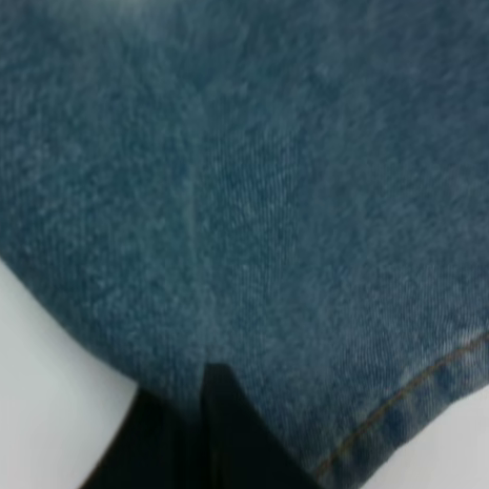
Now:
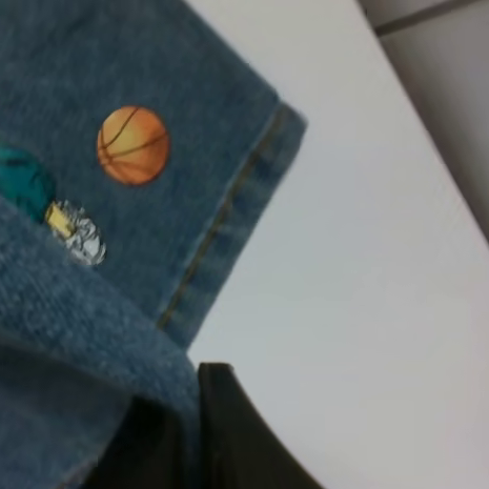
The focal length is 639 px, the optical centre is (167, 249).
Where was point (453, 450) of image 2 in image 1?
out of view
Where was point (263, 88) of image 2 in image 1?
out of view
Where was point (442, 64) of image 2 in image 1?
out of view
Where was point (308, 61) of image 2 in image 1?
out of view
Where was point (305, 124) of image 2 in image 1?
out of view
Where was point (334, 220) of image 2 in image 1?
out of view
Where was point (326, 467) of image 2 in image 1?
out of view
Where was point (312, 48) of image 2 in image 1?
out of view
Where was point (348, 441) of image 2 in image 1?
out of view
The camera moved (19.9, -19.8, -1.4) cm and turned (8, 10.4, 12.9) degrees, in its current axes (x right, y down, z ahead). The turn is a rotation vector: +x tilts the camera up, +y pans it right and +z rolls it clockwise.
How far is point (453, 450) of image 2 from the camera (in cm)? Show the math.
In image 1: out of view, so can't triangulate
Depth ≈ 31.5 cm
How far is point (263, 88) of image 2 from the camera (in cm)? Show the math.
In image 1: out of view, so can't triangulate
Depth ≈ 25.8 cm
